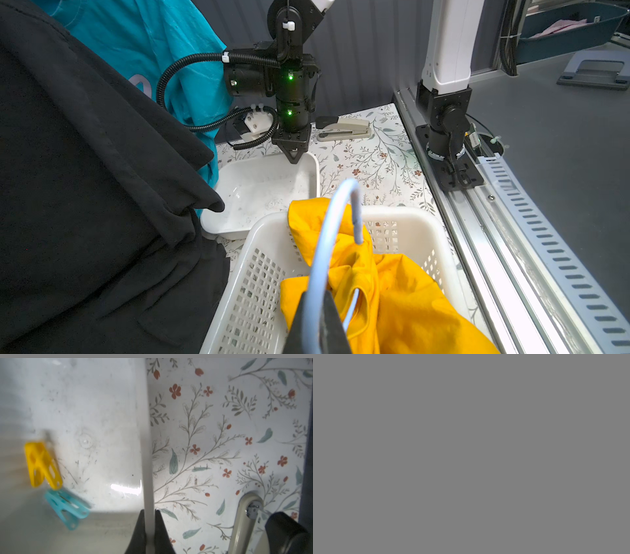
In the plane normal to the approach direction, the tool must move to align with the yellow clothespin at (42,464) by 5 inches left and 1 inch up.
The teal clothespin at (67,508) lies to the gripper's left.
